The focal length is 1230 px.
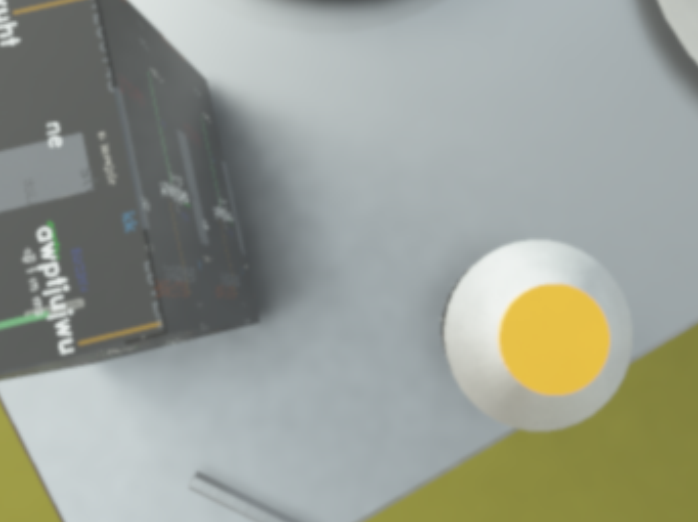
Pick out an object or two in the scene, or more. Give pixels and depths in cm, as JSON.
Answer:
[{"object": "bottle", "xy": [537, 334], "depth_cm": 33.2}]

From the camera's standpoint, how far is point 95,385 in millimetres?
496

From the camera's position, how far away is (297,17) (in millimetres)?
496

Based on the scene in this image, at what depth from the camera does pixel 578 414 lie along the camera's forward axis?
1.220 ft

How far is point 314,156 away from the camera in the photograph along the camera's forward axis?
0.493 meters
